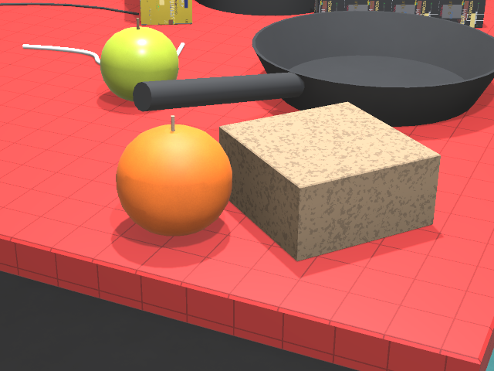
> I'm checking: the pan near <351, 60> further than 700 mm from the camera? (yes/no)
yes
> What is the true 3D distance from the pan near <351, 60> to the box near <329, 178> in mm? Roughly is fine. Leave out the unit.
397
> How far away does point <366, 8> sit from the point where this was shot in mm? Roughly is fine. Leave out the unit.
1058
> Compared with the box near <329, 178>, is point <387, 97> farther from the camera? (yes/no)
yes
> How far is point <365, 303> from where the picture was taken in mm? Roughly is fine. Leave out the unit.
544
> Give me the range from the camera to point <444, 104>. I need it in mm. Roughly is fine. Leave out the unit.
786
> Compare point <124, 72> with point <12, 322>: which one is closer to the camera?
point <124, 72>
